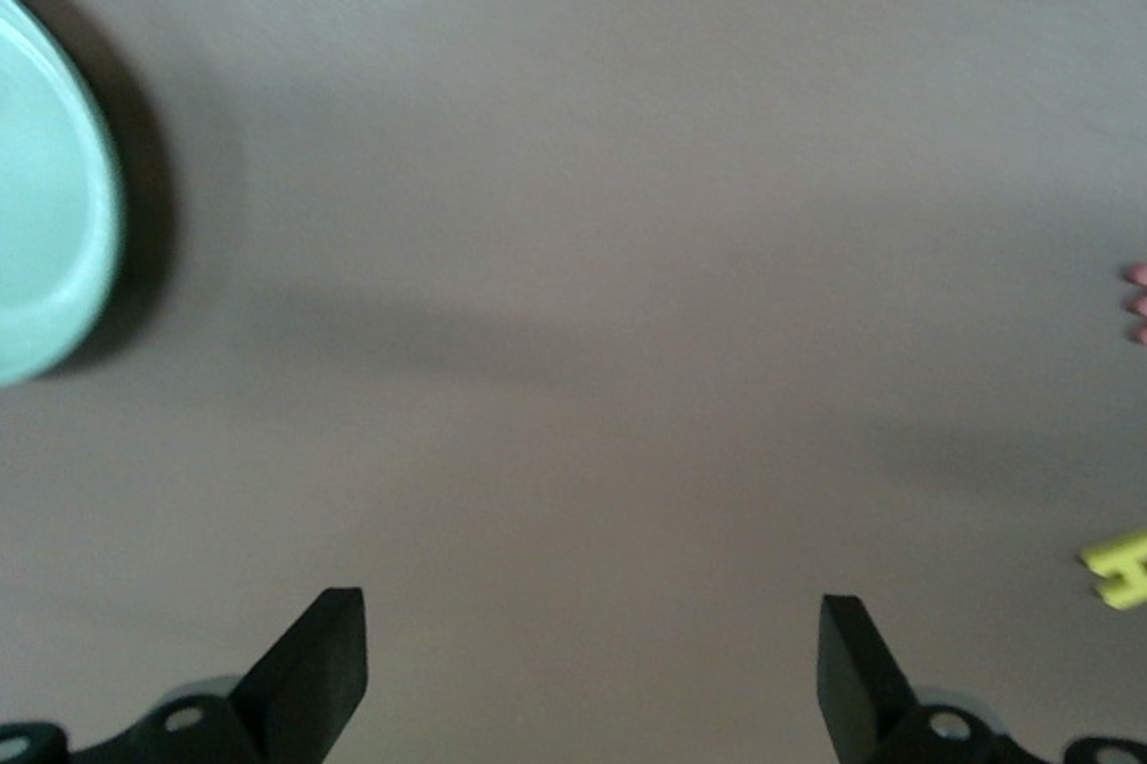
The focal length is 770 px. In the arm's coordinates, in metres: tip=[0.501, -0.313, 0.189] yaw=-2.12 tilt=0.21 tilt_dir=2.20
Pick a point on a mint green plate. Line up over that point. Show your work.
Mint green plate: pixel (60, 168)
Where the gripper would land: (653, 357)
Gap right in the image ≈ -0.262 m
Gap up in the image ≈ 0.092 m
Image right, in the arm's axes = (cos(yaw), sin(yaw)) = (cos(-2.12), sin(-2.12)) = (-0.522, -0.853)
Image up, in the arm's axes = (-sin(yaw), cos(yaw)) = (0.853, -0.522)
Move = gap right × image right + gap up × image up = -0.262 × (-0.522, -0.853) + 0.092 × (0.853, -0.522) = (0.215, 0.175) m
Target = tip + move = (0.501, -0.313) + (0.215, 0.175) = (0.716, -0.138) m
Length of the move = √(0.215² + 0.175²) = 0.277 m
Lined up before moving (within 0.02 m)? 0.277 ≥ 0.02, so no
